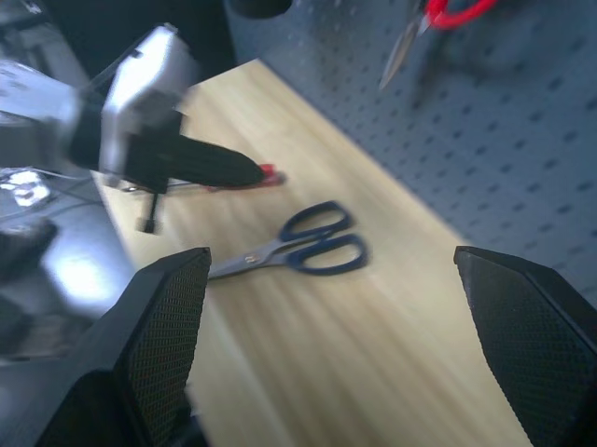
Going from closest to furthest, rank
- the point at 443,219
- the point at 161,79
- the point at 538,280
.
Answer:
1. the point at 538,280
2. the point at 161,79
3. the point at 443,219

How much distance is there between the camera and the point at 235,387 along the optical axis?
0.300 m

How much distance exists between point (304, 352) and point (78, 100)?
25.3cm

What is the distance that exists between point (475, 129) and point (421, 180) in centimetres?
9.5

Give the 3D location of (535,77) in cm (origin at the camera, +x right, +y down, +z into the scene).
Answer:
(15.0, -9.0, 22.5)

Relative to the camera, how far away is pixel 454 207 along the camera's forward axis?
0.349m

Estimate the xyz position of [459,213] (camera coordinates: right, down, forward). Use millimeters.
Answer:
(157, -9, 346)

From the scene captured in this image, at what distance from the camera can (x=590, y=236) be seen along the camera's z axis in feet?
0.804

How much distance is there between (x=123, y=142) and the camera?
0.231 m

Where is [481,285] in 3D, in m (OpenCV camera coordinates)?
(0.047, 0.016, 0.091)

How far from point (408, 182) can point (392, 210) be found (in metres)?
0.036

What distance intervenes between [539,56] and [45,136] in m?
0.305

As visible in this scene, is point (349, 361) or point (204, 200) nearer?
point (349, 361)

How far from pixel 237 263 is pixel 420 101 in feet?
0.738

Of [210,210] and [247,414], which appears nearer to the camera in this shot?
[247,414]

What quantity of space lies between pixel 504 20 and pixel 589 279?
0.189 metres

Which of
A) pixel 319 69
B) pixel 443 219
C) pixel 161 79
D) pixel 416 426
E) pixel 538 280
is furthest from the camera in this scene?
pixel 319 69

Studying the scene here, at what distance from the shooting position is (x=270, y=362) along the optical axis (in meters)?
0.310

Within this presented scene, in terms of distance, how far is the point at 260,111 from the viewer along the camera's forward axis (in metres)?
0.512

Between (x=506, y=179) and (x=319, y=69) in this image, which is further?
(x=319, y=69)

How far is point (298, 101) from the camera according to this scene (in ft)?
1.699

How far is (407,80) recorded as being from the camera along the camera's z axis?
1.058 ft

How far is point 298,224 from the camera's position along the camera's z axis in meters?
0.392
